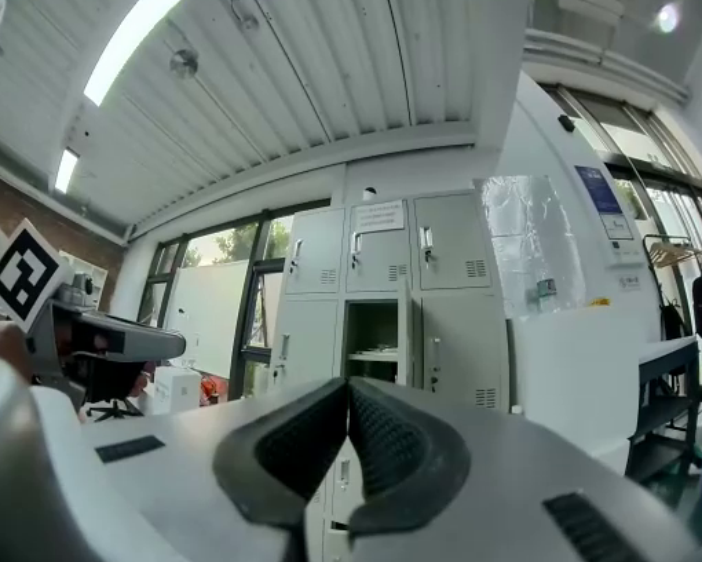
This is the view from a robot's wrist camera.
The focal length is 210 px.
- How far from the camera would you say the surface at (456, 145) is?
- 142 cm.
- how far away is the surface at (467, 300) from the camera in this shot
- 67 cm.
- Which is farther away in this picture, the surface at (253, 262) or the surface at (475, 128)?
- The surface at (253, 262).
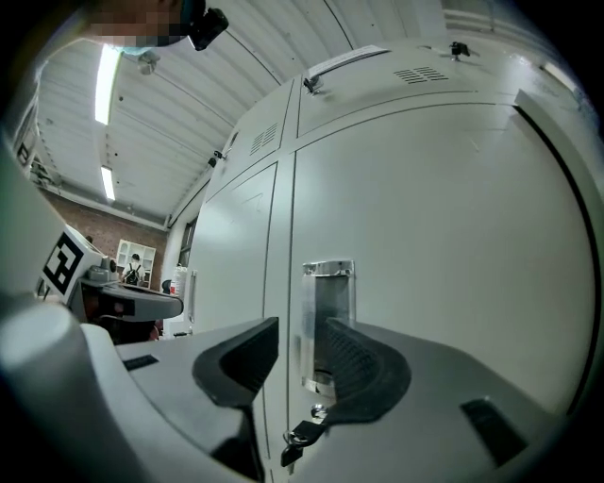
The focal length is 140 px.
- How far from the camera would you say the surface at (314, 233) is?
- 12 cm.
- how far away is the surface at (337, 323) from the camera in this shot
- 9 cm.
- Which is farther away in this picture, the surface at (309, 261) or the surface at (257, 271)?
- The surface at (257, 271).
